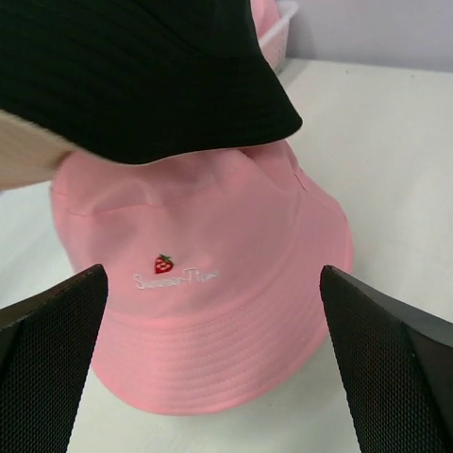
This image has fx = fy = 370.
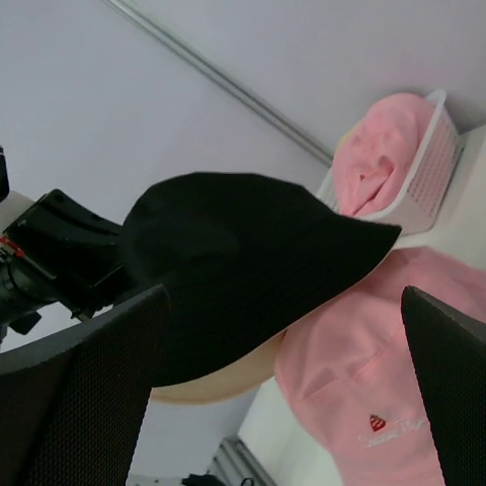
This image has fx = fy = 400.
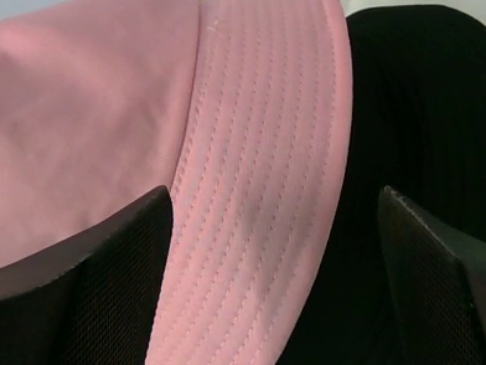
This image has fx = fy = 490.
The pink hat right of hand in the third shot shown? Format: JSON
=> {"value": false}
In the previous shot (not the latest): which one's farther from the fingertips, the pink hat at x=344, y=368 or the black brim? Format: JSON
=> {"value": "pink hat"}
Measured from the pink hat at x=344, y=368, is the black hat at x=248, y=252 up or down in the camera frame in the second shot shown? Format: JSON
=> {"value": "up"}
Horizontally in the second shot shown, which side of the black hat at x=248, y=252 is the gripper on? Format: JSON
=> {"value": "right"}
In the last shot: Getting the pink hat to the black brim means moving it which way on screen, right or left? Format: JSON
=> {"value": "right"}
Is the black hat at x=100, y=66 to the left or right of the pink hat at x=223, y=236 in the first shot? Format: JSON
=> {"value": "left"}
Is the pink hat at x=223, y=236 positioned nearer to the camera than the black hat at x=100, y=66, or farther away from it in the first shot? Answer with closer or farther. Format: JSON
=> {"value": "farther"}
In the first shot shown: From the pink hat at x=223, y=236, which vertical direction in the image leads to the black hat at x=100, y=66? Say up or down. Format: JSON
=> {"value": "up"}
